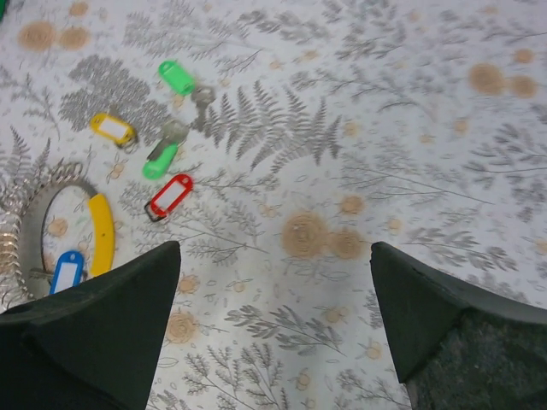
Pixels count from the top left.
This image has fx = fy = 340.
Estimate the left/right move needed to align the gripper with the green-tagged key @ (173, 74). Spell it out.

one hundred nine millimetres left

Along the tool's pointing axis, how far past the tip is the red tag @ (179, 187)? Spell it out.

one hundred forty-two millimetres

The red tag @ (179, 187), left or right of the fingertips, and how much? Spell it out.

ninety-three millimetres left

